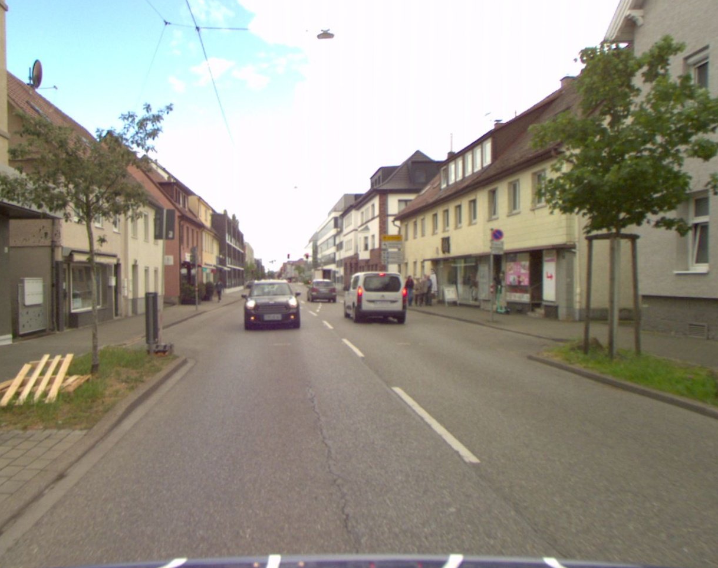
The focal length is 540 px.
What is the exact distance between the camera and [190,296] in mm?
32376

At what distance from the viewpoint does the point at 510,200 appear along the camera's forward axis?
2339 cm

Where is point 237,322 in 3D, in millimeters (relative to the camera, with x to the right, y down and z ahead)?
(-4941, 1510, 20528)

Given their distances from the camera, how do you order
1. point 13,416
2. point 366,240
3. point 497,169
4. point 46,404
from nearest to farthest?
point 13,416
point 46,404
point 497,169
point 366,240

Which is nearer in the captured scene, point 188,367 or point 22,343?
point 188,367

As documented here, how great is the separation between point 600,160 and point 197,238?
1262 inches

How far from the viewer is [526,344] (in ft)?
45.7

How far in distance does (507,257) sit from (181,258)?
1889cm

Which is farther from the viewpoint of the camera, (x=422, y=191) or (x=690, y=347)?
(x=422, y=191)

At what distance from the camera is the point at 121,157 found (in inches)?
282

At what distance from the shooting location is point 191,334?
1637 centimetres

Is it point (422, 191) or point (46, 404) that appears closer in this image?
point (46, 404)

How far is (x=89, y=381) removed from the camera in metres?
7.76

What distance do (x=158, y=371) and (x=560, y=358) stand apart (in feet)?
24.5

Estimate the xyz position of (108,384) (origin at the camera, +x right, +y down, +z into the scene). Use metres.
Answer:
(-3.90, 1.54, 7.72)

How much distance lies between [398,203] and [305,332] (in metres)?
34.6

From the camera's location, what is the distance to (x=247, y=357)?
37.5 ft

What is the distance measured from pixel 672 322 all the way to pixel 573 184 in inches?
261

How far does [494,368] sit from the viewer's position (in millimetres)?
10280

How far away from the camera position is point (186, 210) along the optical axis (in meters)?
35.3

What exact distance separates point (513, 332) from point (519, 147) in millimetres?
10817

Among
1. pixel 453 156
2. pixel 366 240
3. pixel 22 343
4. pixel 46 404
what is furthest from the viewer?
pixel 366 240

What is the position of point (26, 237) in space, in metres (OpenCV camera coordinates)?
(-9.68, -1.33, 14.17)
